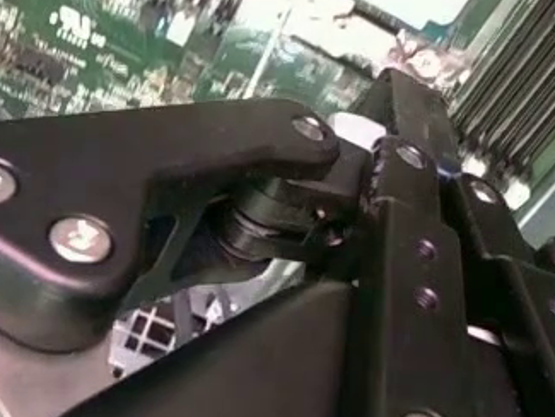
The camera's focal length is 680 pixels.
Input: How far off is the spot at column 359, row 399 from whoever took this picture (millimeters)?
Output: 68
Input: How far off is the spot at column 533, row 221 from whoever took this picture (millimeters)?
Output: 262
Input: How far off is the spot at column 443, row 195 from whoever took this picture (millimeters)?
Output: 126
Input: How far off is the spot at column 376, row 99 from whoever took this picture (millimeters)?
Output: 155
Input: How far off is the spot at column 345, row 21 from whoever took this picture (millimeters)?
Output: 230
